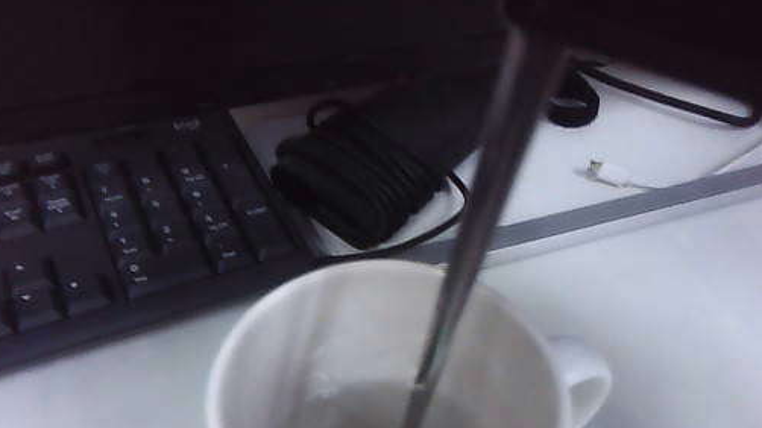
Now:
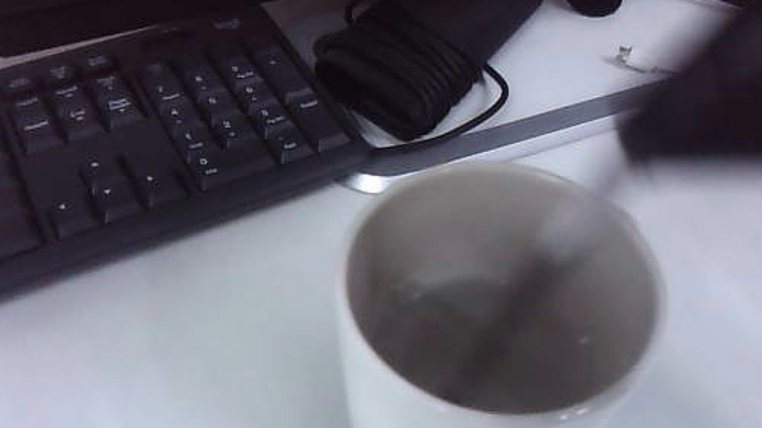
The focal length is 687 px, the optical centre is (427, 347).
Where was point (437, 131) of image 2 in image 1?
[395, 240]
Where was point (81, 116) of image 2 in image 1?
[16, 214]
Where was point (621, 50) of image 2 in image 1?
[592, 163]
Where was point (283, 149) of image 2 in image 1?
[221, 257]
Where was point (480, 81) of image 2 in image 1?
[445, 190]
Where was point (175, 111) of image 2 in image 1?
[114, 213]
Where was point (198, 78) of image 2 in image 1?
[144, 179]
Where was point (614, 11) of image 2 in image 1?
[589, 122]
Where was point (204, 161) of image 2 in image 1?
[134, 268]
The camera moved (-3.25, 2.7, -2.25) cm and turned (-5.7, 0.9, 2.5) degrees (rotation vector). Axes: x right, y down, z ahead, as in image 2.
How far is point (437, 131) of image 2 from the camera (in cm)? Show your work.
In image 1: (395, 240)
Lens distortion: small
Without the rotation = (395, 240) rotated by (5.7, -0.9, -2.5) degrees = (377, 170)
Disparity in x = 377 - 437 = -60 px
Pixels from centre = 377 - 427 = -50 px
Depth = (focal length · move right - pixels from centre · move ahead) / disparity = (687 · (-3.25) - (-50) · (-2.25)) / (-60) = (-2232.75 - 112.5) / (-60) = -2345.25 / (-60) = 39.1 cm
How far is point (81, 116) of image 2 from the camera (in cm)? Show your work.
In image 1: (16, 214)
Lens distortion: small
Without the rotation = (16, 214) rotated by (5.7, -0.9, -2.5) degrees = (-16, 159)
Disparity in x = -16 - 81 = -97 px
Pixels from centre = -16 - 427 = -443 px
Depth = (focal length · move right - pixels from centre · move ahead) / disparity = (687 · (-3.25) - (-443) · (-2.25)) / (-97) = (-2232.75 - 996.75) / (-97) = -3229.5 / (-97) = 33.3 cm
